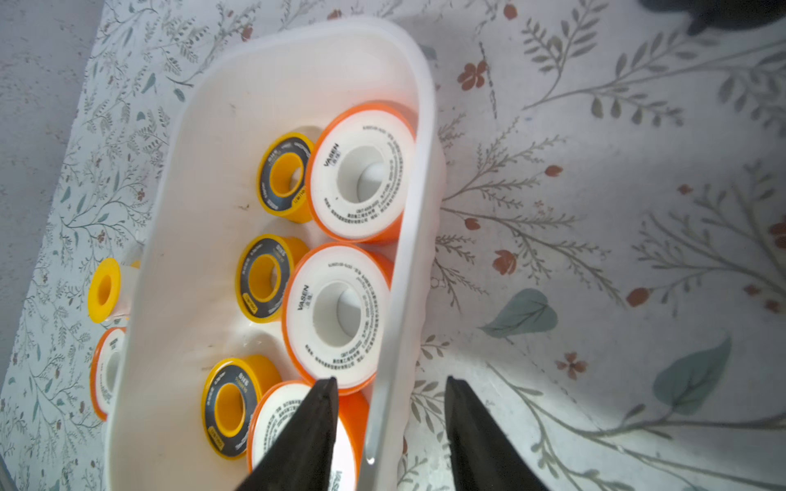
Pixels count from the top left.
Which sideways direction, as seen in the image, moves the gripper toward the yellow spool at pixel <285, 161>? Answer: Left
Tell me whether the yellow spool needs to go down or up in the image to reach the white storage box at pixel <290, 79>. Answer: Up
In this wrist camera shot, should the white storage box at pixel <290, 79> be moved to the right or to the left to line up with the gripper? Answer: Right
